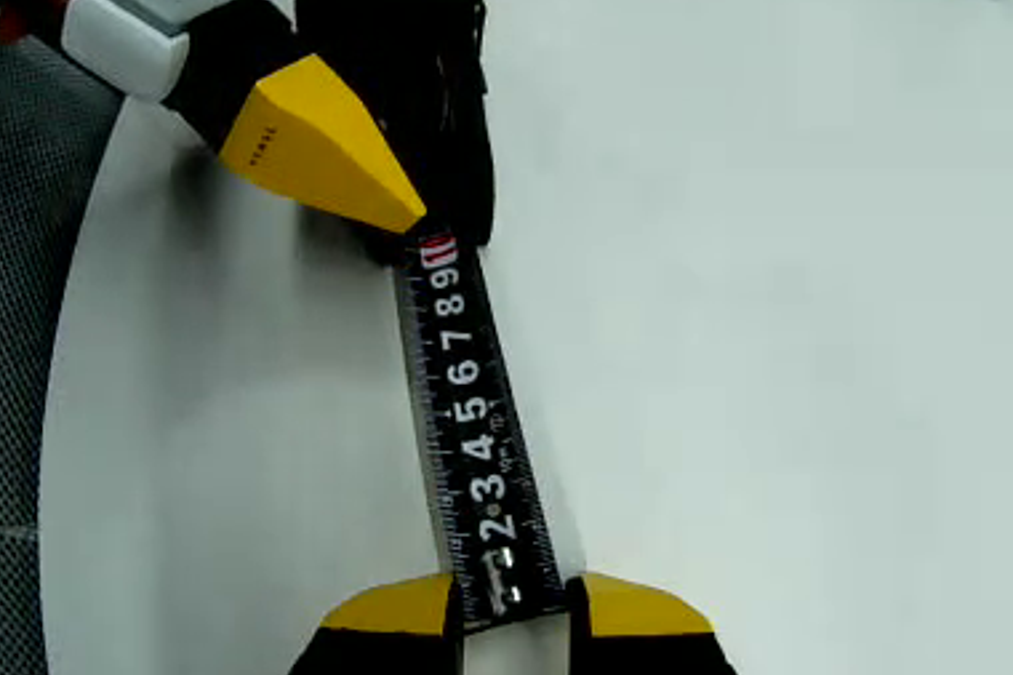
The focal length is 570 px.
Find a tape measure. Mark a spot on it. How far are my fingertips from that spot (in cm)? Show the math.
Where the fingertips would meet: at (532, 554), depth ≈ 12.5 cm
Tape measure: at (486, 500), depth ≈ 11.5 cm
Forward = object depth − fingertip depth = 11.5 − 12.5 = -1.0 cm
Right of the fingertips ≈ -1.0 cm
Down from the fingertips ≈ -1.8 cm
Straight-line distance = √(forward² + right² + down²) = √((-1.0)² + (-1.0)² + (-1.8)²) = 2.3 cm
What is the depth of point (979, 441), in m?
0.130
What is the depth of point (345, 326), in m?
0.165
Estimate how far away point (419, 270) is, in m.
0.154
